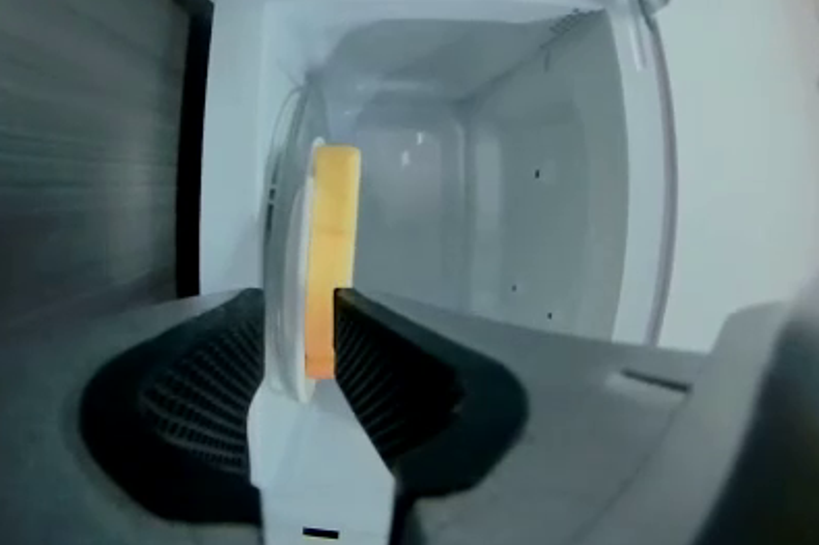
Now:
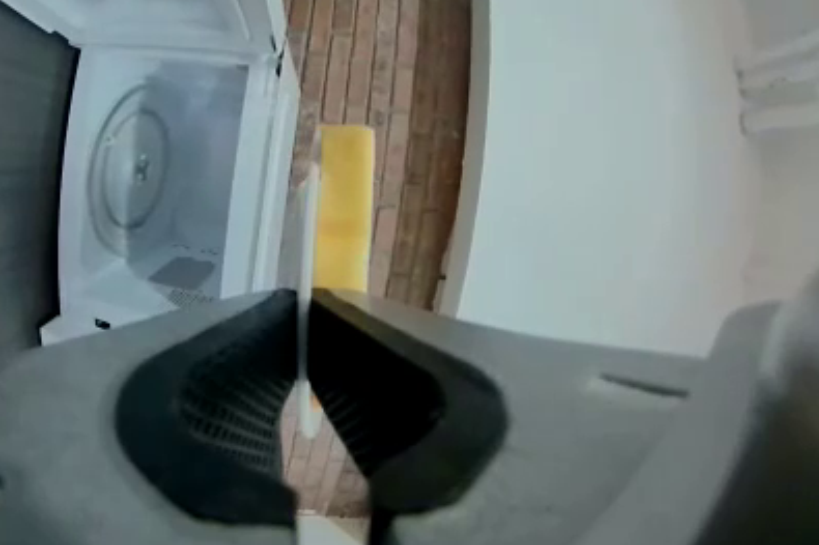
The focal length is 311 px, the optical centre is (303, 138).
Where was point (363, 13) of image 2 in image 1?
out of view
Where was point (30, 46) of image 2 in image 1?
out of view
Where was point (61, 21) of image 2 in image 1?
out of view
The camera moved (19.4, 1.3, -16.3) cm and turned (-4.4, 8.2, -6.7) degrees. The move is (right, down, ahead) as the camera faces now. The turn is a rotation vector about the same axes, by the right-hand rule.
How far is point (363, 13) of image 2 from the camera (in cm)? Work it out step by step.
In image 1: out of view, so can't triangulate
Estimated depth ≈ 80.5 cm
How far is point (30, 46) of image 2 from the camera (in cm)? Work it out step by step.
In image 1: out of view, so can't triangulate
Estimated depth ≈ 25.4 cm
